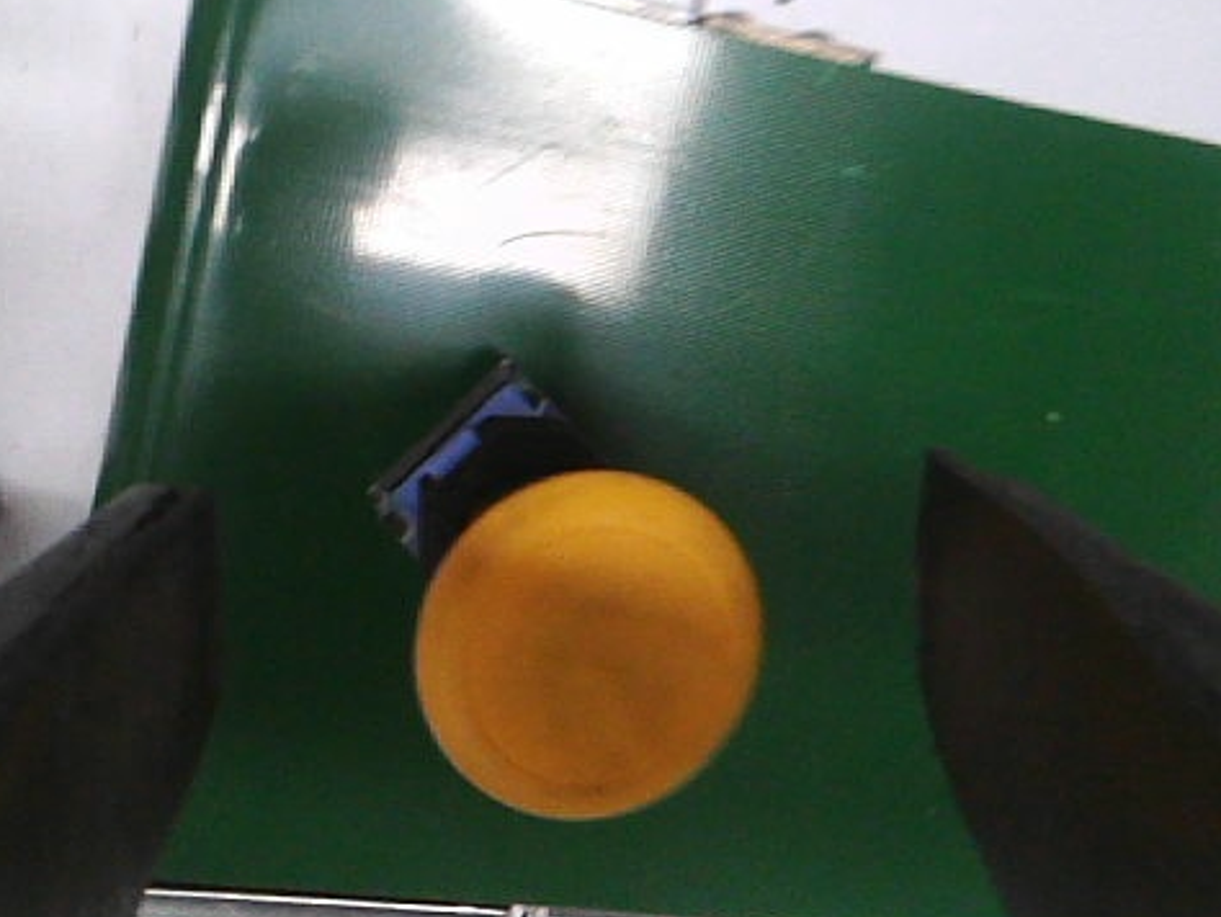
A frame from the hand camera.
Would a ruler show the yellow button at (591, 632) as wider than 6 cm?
no
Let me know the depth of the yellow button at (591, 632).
13.8 cm
